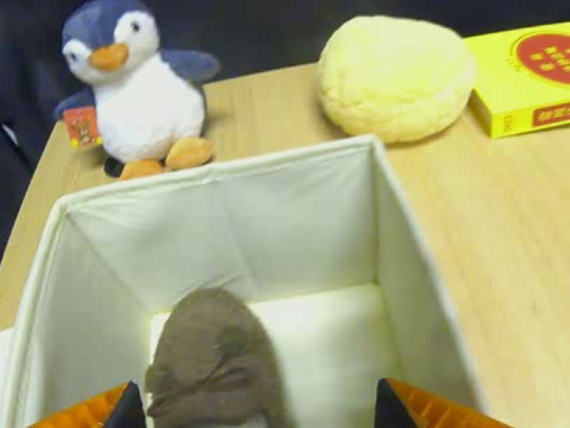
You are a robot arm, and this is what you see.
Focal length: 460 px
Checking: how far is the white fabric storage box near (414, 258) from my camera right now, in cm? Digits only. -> 20.7
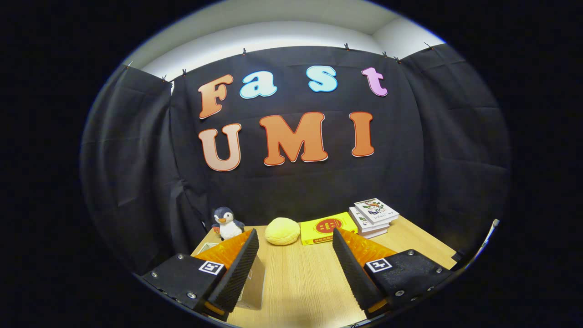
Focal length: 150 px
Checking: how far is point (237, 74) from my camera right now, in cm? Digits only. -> 77.8
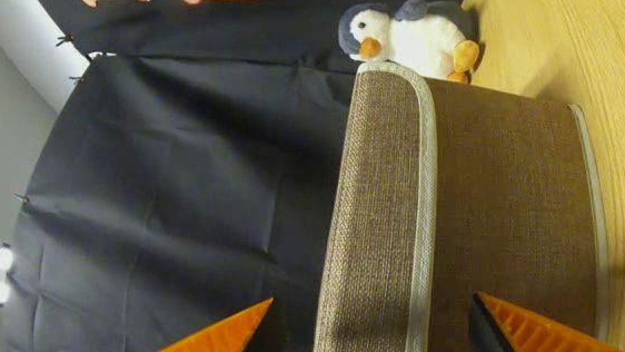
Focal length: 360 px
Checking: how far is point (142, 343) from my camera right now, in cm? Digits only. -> 91.8
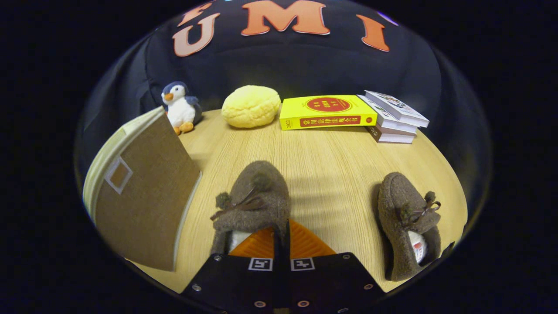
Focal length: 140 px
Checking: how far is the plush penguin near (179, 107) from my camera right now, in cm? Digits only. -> 35.8
